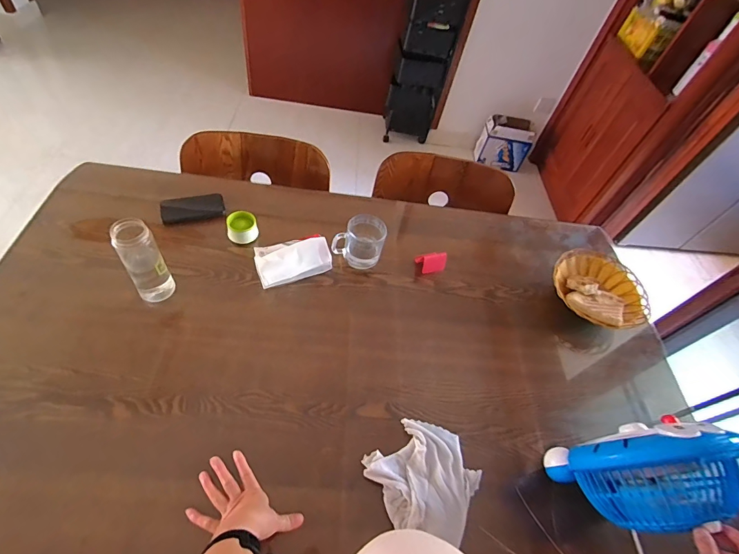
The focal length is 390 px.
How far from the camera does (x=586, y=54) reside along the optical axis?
190.8 cm

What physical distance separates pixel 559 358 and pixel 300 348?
1.835 feet

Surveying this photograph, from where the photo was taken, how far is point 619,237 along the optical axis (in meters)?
2.404

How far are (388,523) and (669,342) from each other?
163.7cm

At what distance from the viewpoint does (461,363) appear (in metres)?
0.805

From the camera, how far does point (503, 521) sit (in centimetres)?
66.1

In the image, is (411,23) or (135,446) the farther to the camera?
(411,23)

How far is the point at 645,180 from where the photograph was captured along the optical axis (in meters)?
1.886

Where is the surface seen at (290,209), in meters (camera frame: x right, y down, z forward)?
(-0.208, -0.175, 1.005)

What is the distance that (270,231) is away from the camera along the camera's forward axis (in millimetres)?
944

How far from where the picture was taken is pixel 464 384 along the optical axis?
0.781 meters

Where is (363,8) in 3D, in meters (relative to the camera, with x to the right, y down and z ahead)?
(-0.031, -1.399, 2.038)

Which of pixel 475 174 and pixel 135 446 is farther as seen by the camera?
pixel 475 174

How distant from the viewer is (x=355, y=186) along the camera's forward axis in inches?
84.65

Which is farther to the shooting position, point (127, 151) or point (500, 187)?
point (127, 151)

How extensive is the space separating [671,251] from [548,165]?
0.808 metres

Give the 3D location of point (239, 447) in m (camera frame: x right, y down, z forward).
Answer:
(-0.223, 0.294, 0.649)

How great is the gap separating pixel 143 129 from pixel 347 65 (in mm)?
1309

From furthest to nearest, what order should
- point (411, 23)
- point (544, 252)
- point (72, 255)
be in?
point (411, 23), point (544, 252), point (72, 255)

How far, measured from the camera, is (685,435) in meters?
0.533

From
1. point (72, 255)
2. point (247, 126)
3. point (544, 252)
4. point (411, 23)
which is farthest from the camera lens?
point (247, 126)

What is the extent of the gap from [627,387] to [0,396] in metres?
1.214

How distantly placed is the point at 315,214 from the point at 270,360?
41.7 cm
